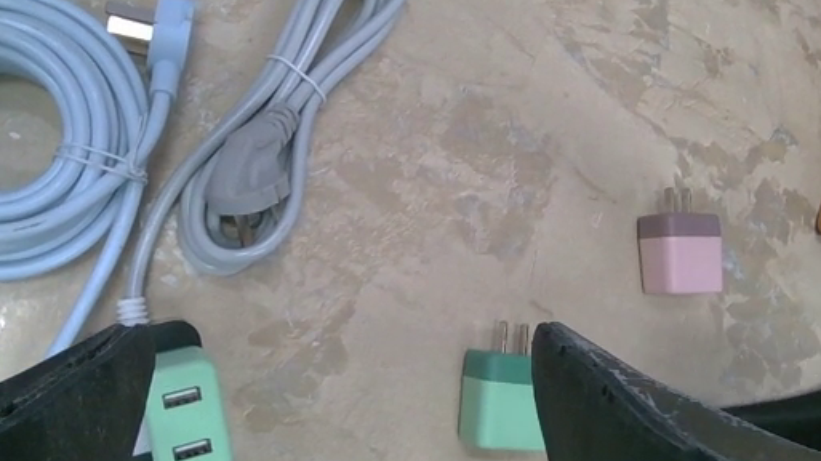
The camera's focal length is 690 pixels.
Estimate the pink plug's real width, not how big it looks in the image. Answer in millimeters. Tell me briefly.
Close to 44 millimeters.
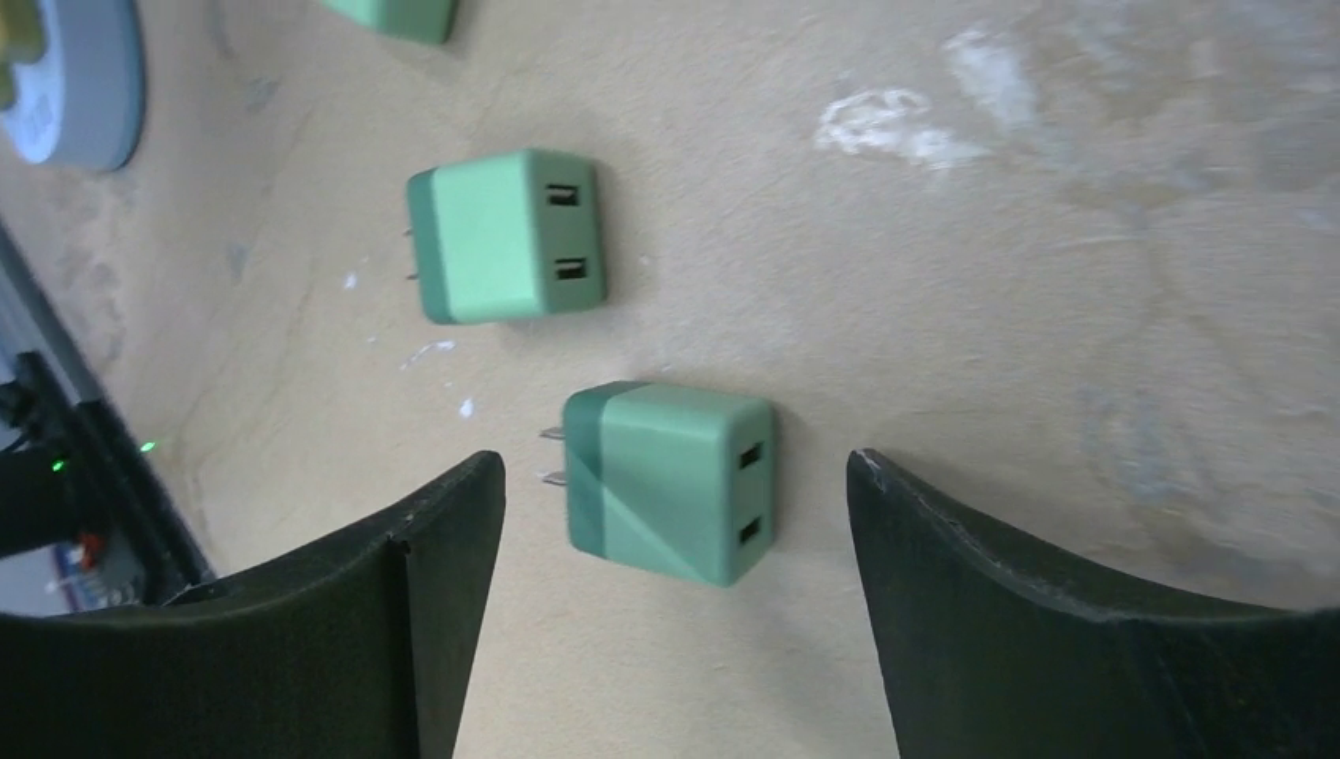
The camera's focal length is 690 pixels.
Estimate the plug at pixel (x=667, y=446)'s real width, not how big it looks in the image. Answer in millimeters. Tell me briefly.
Close to 49 millimeters.
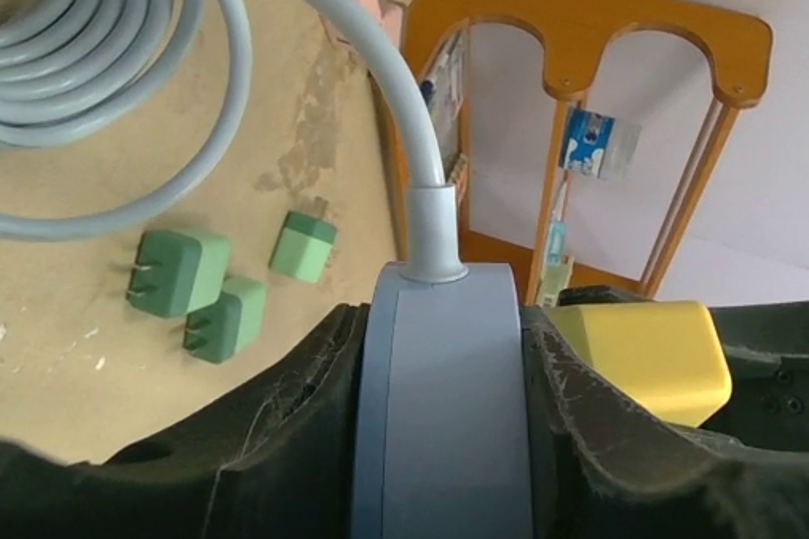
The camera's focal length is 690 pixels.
Estimate the green plug at pixel (x=181, y=255)'s real width, not how big it looks in the image. Answer in millimeters. Tell me briefly.
Close to 46 millimeters.
